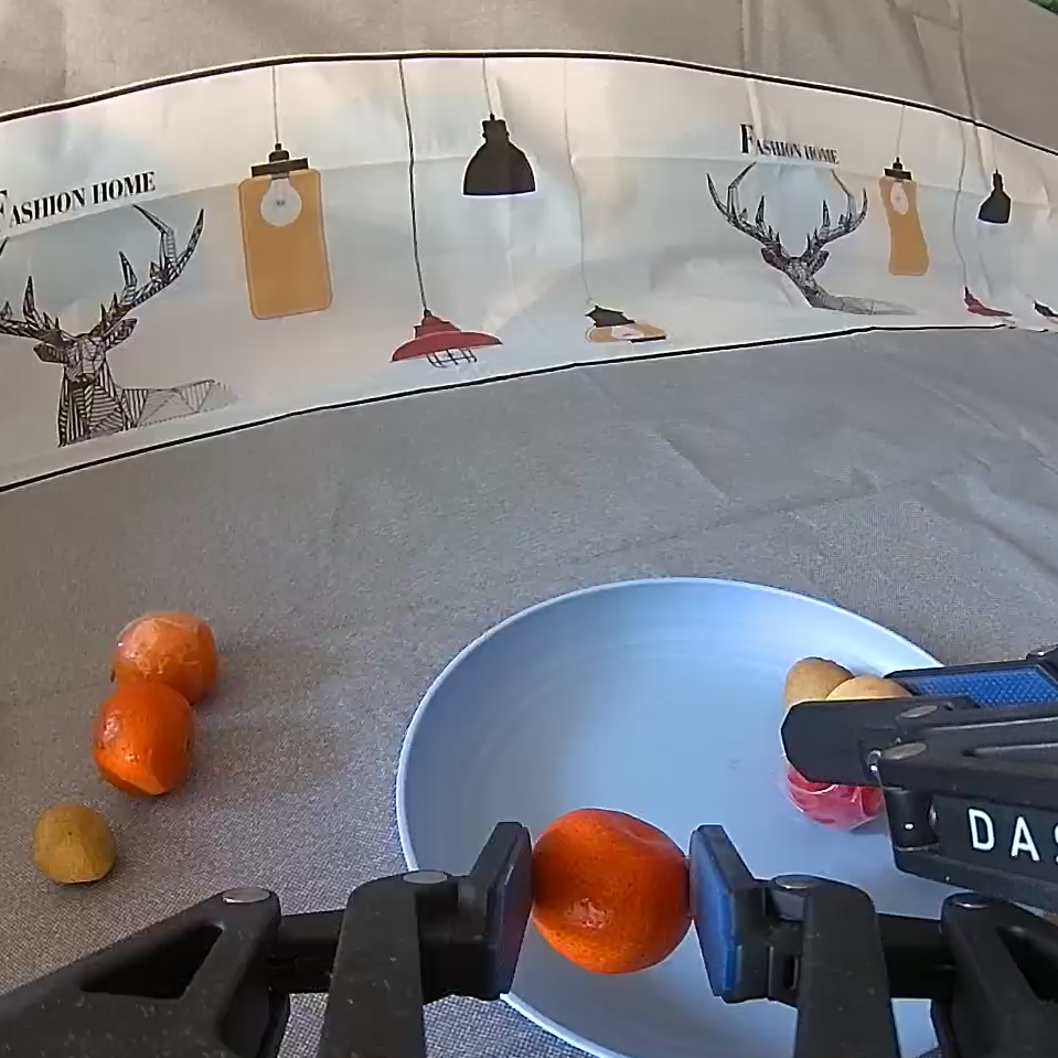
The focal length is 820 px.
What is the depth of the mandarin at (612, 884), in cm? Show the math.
Physical size ~ 2.9 cm
Endpoints: (612, 811), (612, 974)
Size in the image = 974 - 811 = 163 px
Distance = focal length * physical size / size in the image = 820 * 2.9 / 163 = 14.6 cm
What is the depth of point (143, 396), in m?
0.46
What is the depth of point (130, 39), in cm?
37.3
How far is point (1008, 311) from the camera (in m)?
0.82
